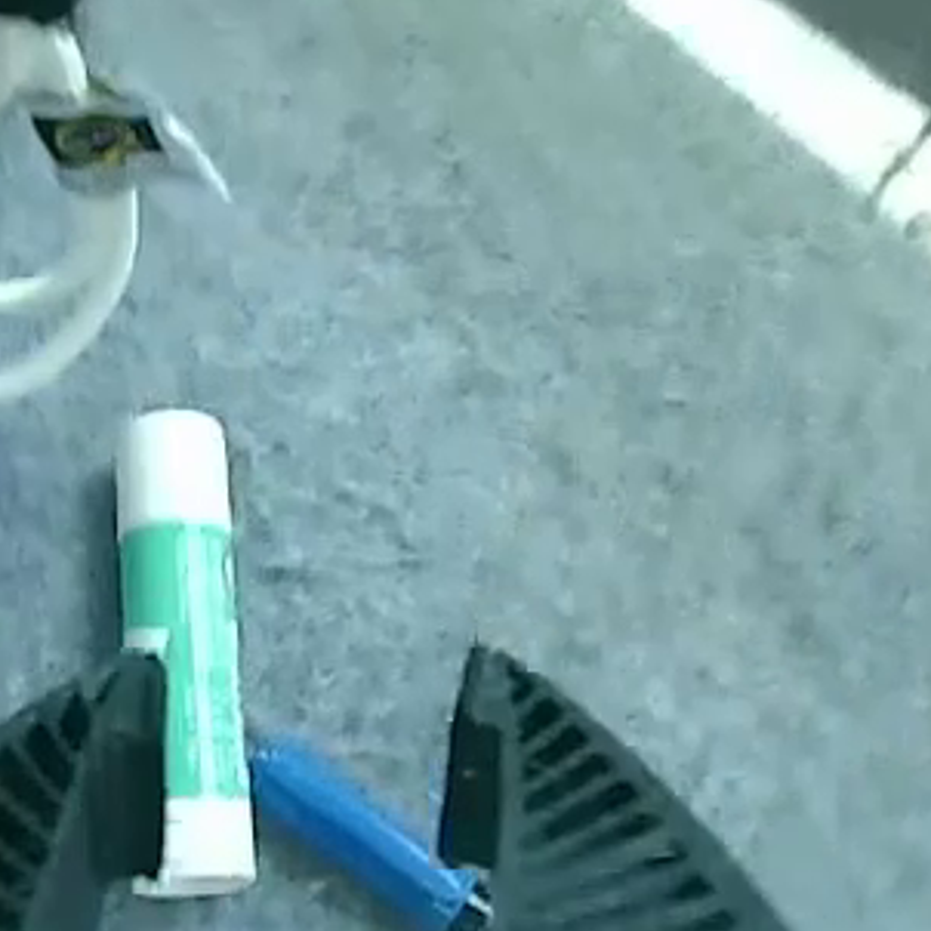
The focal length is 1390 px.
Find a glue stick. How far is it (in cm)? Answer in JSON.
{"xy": [174, 473], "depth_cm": 24.3}
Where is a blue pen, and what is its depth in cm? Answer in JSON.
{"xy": [303, 793], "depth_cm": 22.4}
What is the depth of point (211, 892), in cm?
21.9
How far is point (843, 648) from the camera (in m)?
0.262
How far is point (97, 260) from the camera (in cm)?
23.2
